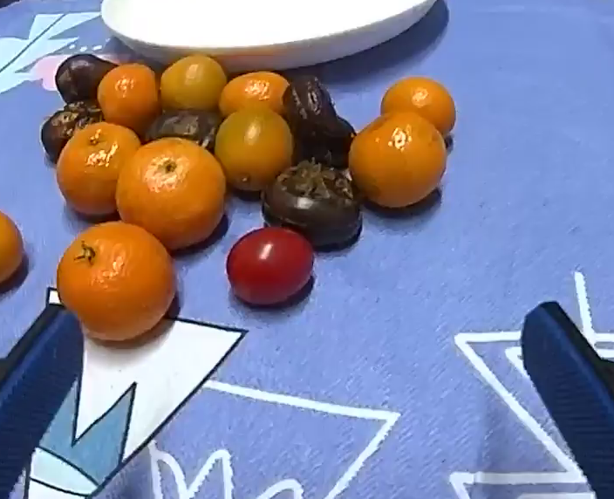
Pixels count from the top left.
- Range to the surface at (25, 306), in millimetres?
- 208 millimetres.
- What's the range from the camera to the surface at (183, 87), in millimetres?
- 260 millimetres.
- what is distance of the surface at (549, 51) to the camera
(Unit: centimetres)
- 30.4 centimetres.
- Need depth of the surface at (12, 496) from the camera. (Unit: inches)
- 5.9 inches.
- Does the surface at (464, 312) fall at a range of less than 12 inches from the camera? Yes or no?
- Yes.
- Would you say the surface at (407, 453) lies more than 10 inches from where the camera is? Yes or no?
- No.
